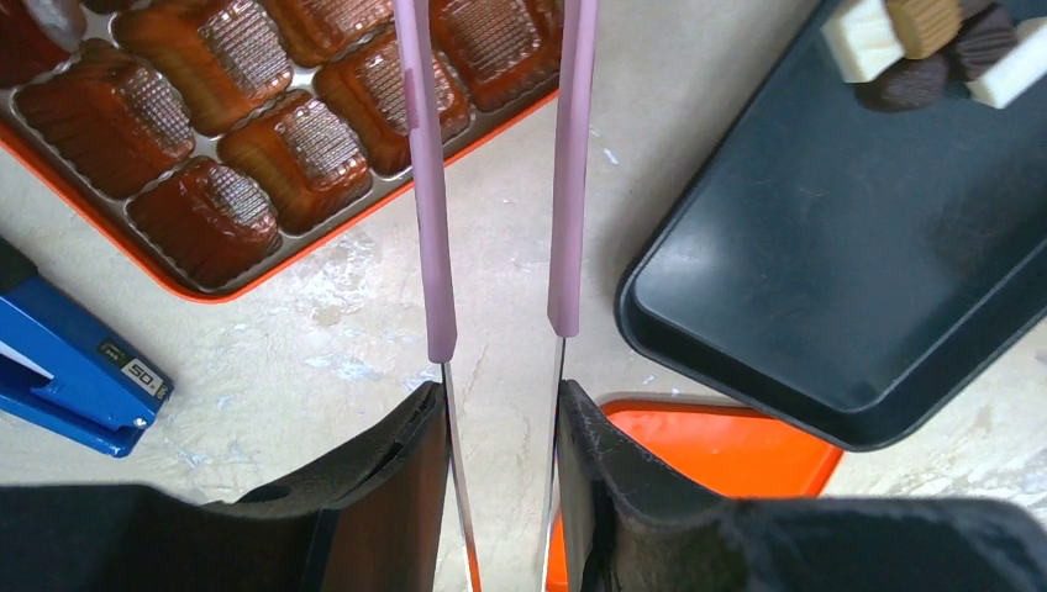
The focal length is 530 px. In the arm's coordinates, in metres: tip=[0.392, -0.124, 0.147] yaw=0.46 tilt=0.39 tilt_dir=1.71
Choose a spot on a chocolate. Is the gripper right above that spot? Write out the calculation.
Chocolate: at (906, 86)
Where the gripper would land: (480, 234)
Error right in the image: about 0.193 m
Error up in the image: about 0.072 m
Image right, in the arm's axes = (cos(yaw), sin(yaw)) = (cos(0.46), sin(0.46)) = (0.896, 0.444)
Image up, in the arm's axes = (-sin(yaw), cos(yaw)) = (-0.444, 0.896)
Move = error right * image right + error up * image up = 0.193 * (0.896, 0.444) + 0.072 * (-0.444, 0.896) = (0.141, 0.150) m
Goal = tip + move = (0.392, -0.124) + (0.141, 0.150) = (0.533, 0.026) m
Length of the move = sqrt(0.141^2 + 0.150^2) = 0.206 m
Lined up (within 0.02 m)? 0.206 >= 0.02, so no
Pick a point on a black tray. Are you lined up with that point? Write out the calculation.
Black tray: at (834, 283)
Where the gripper would land: (480, 234)
Error right in the image: about 0.202 m
Error up in the image: about -0.035 m
Image right, in the arm's axes = (cos(yaw), sin(yaw)) = (cos(0.46), sin(0.46)) = (0.896, 0.444)
Image up, in the arm's axes = (-sin(yaw), cos(yaw)) = (-0.444, 0.896)
Move = error right * image right + error up * image up = 0.202 * (0.896, 0.444) + (-0.035) * (-0.444, 0.896) = (0.197, 0.058) m
Goal = tip + move = (0.392, -0.124) + (0.197, 0.058) = (0.589, -0.066) m
Length of the move = sqrt(0.197^2 + 0.058^2) = 0.205 m
Lined up (within 0.02 m)? 0.205 >= 0.02, so no
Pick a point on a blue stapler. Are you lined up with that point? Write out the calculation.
Blue stapler: at (93, 391)
Where the gripper would land: (480, 234)
Error right in the image: about -0.188 m
Error up in the image: about -0.064 m
Image right, in the arm's axes = (cos(yaw), sin(yaw)) = (cos(0.46), sin(0.46)) = (0.896, 0.444)
Image up, in the arm's axes = (-sin(yaw), cos(yaw)) = (-0.444, 0.896)
Move = error right * image right + error up * image up = -0.188 * (0.896, 0.444) + (-0.064) * (-0.444, 0.896) = (-0.140, -0.141) m
Goal = tip + move = (0.392, -0.124) + (-0.140, -0.141) = (0.252, -0.265) m
Length of the move = sqrt((-0.140)^2 + (-0.141)^2) = 0.199 m
Lined up (within 0.02 m)? 0.199 >= 0.02, so no
